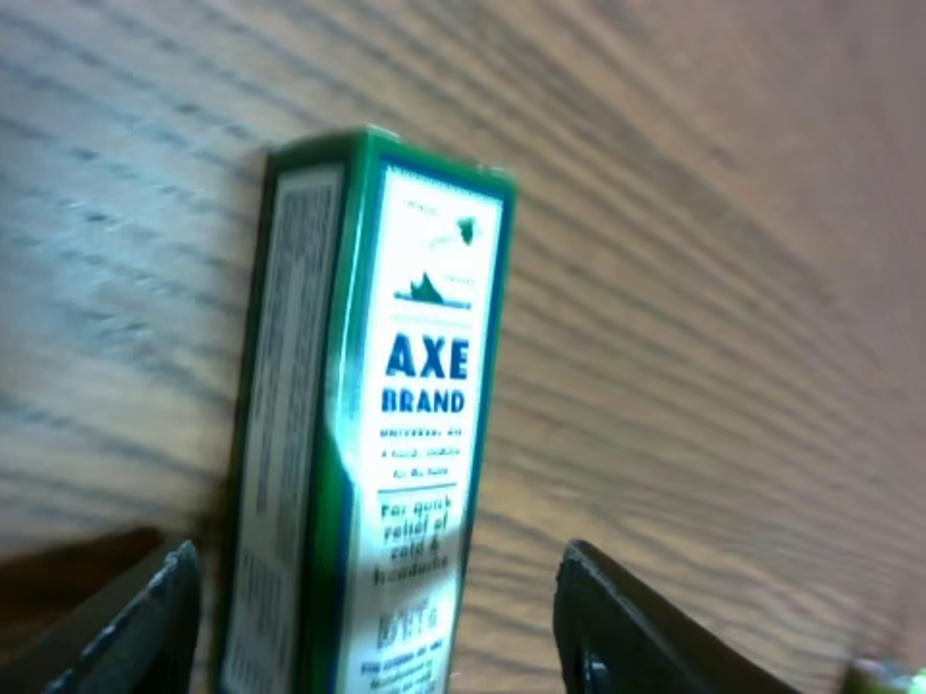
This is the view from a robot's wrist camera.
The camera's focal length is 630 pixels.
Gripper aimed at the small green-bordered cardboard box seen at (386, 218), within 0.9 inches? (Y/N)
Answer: N.
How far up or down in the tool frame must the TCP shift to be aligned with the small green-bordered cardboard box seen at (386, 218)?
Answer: 2.0 inches up.
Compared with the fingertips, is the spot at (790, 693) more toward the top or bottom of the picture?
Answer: Bottom.
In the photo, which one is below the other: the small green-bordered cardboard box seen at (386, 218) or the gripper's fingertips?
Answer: The gripper's fingertips.
